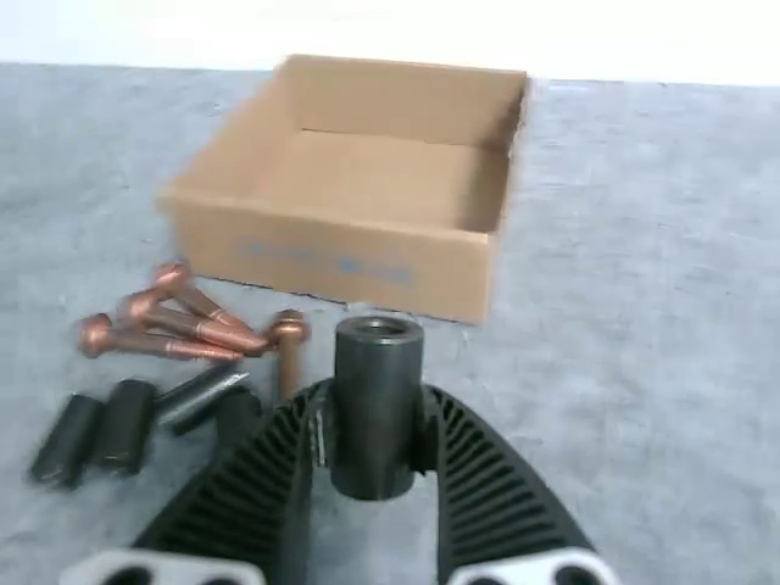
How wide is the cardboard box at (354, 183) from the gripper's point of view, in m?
0.164
